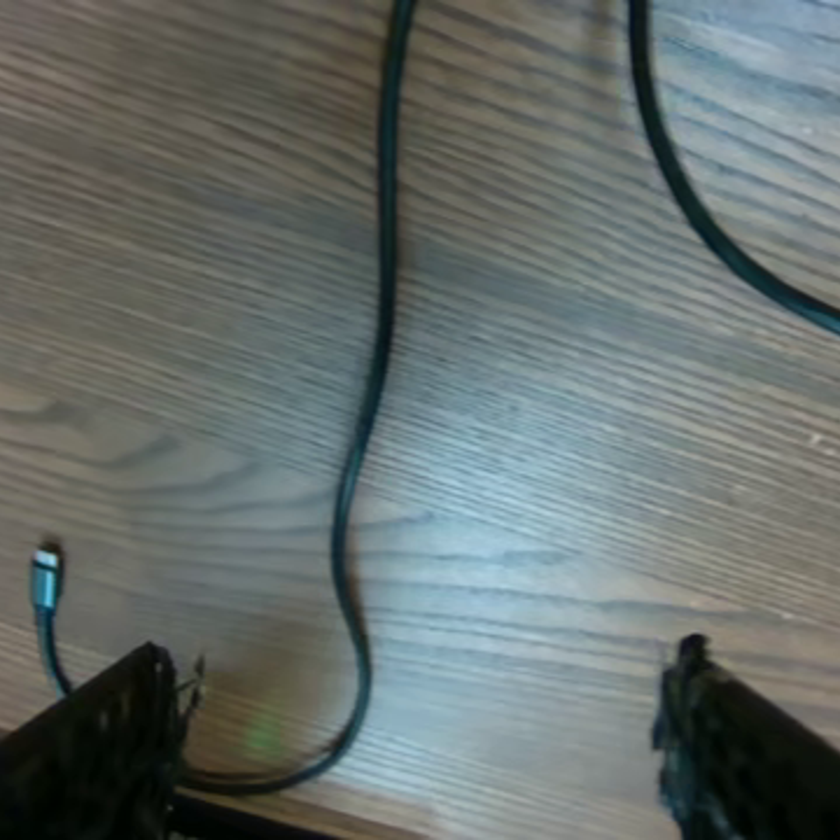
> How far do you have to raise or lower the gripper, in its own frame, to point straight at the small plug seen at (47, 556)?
10.3 centimeters down.
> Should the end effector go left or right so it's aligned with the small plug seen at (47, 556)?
Left.
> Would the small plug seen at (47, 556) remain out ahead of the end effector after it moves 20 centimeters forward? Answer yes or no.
No.
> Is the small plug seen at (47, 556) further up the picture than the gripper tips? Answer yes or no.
Yes.
